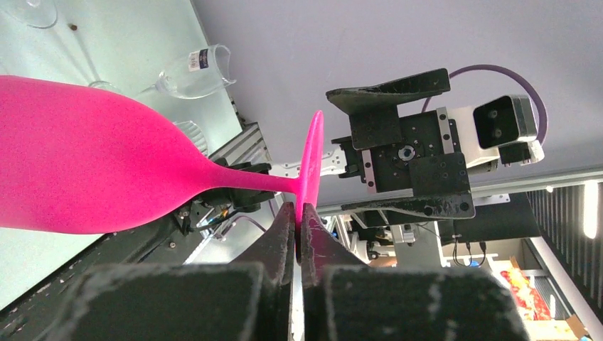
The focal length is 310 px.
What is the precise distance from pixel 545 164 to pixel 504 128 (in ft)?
1.941

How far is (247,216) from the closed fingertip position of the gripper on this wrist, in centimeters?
60.6

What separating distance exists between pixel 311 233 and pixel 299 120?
2.447 feet

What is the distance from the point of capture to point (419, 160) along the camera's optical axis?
0.294 m

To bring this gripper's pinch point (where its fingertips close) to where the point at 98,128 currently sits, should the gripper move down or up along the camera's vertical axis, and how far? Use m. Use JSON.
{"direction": "up", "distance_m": 0.037}

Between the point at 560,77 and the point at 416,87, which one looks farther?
the point at 560,77

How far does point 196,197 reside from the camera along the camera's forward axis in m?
0.565

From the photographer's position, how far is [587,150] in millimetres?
678

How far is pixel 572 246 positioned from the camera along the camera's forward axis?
375.5cm

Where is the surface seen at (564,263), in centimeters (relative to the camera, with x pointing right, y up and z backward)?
(333.9, -118.0, -388.0)

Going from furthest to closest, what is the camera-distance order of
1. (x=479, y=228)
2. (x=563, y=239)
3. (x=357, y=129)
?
1. (x=563, y=239)
2. (x=479, y=228)
3. (x=357, y=129)

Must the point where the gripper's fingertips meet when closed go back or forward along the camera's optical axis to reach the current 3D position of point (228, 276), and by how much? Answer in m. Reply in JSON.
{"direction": "back", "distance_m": 0.116}

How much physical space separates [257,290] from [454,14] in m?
0.760

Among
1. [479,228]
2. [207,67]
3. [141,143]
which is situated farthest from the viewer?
[479,228]

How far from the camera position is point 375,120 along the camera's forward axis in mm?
311

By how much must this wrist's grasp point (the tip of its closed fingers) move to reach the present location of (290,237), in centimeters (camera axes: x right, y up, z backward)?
(-0.2, -0.4, 5.1)

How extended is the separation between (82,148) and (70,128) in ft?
0.035

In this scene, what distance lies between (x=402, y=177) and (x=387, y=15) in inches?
19.87

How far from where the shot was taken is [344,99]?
261 millimetres

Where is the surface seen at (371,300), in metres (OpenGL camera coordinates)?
(0.007, -0.014, -0.032)

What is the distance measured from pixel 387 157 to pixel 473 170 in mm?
108

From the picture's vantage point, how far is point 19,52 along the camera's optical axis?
1.178 ft

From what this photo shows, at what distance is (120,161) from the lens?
0.134 meters

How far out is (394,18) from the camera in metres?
0.665

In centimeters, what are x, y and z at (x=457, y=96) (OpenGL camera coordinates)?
(35.3, 17.1, -69.8)

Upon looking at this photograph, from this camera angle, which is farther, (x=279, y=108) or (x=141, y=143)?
(x=279, y=108)

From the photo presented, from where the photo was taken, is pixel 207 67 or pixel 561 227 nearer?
pixel 207 67
